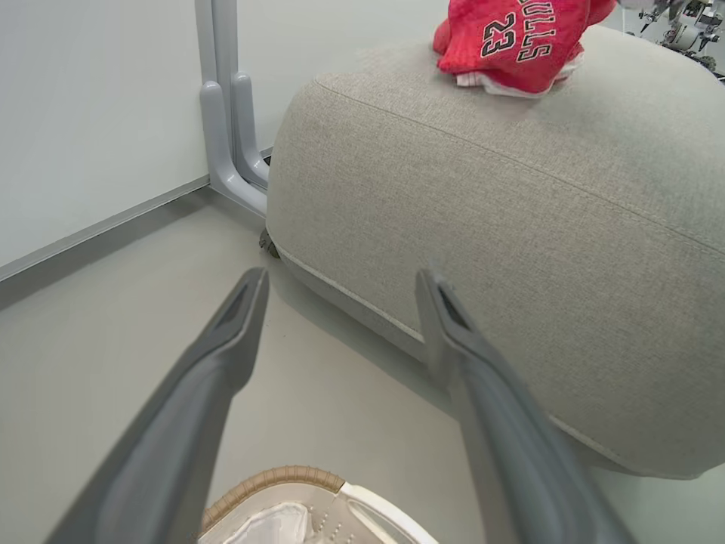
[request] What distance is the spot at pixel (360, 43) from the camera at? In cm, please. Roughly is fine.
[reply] Estimated at 83 centimetres.
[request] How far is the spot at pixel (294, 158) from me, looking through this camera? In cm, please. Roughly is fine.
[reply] 40 centimetres.
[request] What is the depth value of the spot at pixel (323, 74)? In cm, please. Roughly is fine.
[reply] The depth is 39 centimetres.
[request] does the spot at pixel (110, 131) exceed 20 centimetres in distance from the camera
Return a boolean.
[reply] true
